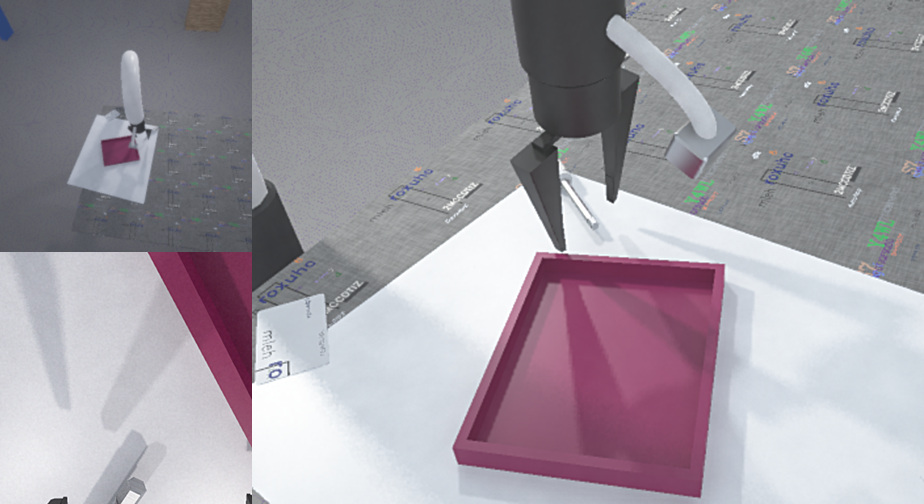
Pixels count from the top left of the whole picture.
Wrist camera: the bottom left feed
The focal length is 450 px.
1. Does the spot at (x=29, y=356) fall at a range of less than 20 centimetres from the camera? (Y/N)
Y
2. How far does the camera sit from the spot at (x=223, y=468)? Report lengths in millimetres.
169 millimetres
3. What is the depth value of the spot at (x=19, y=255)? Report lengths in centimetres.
14.2 centimetres
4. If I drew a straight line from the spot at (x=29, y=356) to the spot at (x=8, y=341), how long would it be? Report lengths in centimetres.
0.9 centimetres
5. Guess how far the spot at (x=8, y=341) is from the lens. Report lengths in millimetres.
159 millimetres
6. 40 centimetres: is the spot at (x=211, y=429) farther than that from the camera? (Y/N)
N
